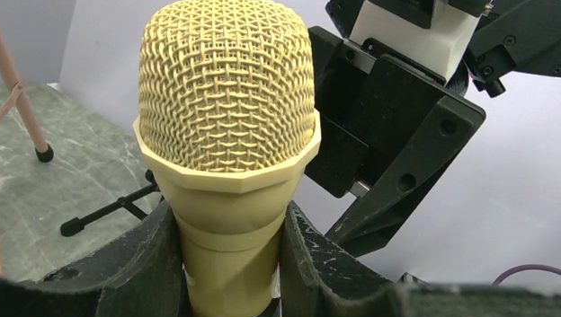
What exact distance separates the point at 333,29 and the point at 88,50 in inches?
17.09

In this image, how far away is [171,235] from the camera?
10.5cm

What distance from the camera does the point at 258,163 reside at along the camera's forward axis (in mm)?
92

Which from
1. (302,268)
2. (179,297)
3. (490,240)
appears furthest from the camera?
(490,240)

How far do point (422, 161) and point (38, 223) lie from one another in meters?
0.381

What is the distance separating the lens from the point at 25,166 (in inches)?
17.74

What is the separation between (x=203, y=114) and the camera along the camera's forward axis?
87mm

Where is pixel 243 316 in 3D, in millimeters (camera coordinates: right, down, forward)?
(-13, 54, 132)

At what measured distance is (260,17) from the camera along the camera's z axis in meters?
0.091

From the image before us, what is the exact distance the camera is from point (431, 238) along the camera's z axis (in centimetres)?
62.6

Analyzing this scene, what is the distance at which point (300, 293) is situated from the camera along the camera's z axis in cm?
7.5

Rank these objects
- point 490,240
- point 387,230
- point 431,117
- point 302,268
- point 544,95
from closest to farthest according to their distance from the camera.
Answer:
point 302,268 < point 431,117 < point 387,230 < point 544,95 < point 490,240

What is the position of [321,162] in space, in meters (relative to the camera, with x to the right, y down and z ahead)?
(0.026, 0.003, 0.256)

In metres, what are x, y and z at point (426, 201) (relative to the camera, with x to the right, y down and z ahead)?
(0.223, 0.066, 0.613)

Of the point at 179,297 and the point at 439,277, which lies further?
the point at 439,277

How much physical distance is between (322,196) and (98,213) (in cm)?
35.1

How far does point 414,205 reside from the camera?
215 mm

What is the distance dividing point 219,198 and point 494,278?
654 millimetres

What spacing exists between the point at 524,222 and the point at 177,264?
61.5 centimetres

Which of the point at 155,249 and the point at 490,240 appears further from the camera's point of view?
the point at 490,240

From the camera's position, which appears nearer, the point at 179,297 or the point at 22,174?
the point at 179,297

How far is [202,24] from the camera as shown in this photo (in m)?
0.086

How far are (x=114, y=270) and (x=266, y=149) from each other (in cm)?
4.3
